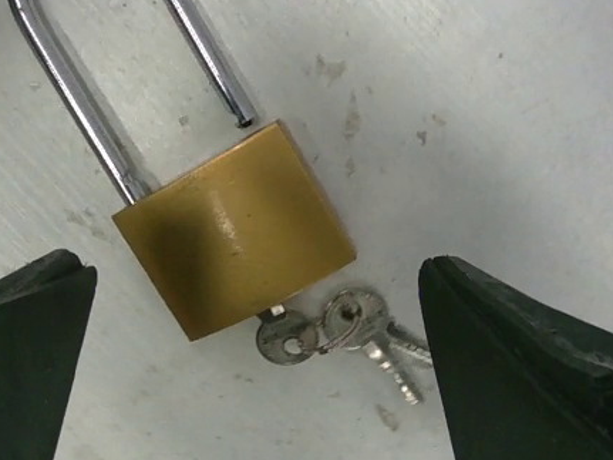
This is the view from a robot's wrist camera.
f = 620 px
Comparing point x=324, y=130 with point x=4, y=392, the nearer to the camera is point x=4, y=392.
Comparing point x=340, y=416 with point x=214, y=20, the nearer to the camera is point x=214, y=20.
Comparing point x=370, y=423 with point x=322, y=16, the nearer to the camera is point x=322, y=16.
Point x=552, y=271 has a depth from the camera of 0.19 metres.
